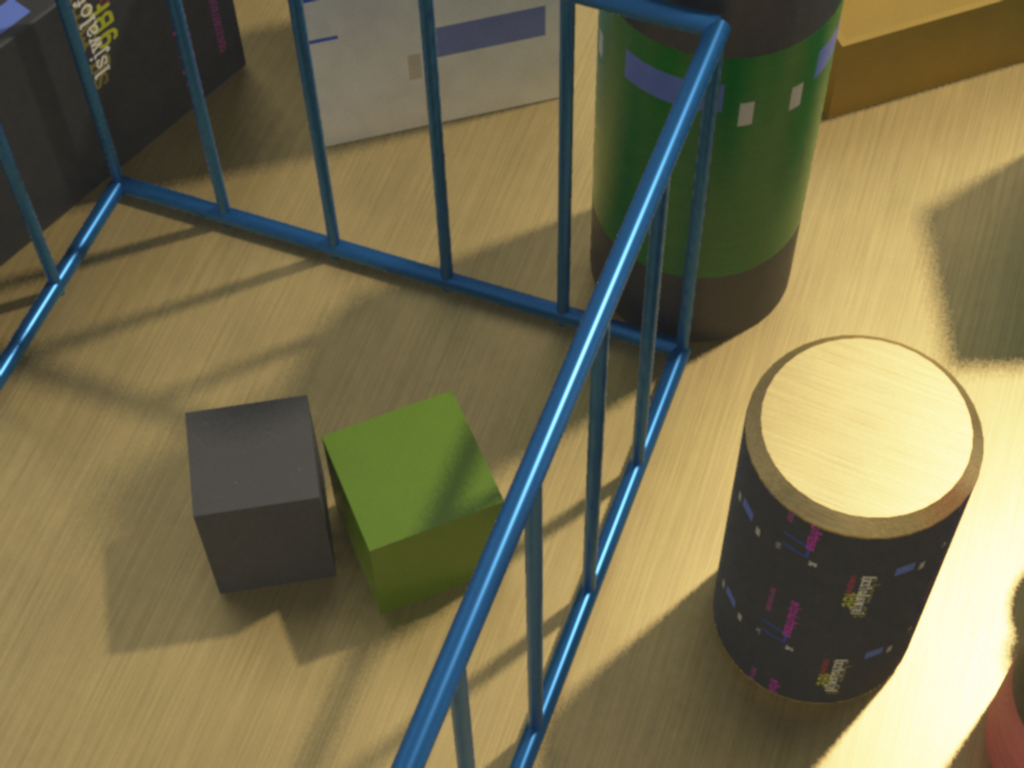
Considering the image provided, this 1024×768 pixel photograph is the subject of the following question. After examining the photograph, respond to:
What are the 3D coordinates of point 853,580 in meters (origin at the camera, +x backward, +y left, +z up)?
(-0.499, -0.096, -0.055)

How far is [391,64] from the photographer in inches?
26.75

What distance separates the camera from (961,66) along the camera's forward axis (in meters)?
0.716

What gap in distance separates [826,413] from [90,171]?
33.0cm

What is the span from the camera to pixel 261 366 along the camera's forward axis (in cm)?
65.2

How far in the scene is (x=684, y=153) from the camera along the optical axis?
568mm

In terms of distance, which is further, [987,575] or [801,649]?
[987,575]

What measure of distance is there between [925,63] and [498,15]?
173 mm

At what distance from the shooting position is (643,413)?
58.9 centimetres

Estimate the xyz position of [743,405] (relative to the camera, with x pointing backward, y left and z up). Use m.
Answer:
(-0.640, -0.083, -0.008)

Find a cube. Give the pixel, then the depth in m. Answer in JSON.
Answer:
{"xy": [413, 498], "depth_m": 0.569}

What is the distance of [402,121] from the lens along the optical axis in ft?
2.322

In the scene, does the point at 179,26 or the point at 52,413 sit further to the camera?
the point at 52,413

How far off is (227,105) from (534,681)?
302 mm

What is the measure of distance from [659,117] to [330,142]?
19.0 cm

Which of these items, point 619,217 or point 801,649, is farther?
point 619,217

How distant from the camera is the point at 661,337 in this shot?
0.647m

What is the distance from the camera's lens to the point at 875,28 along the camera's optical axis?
2.412 ft
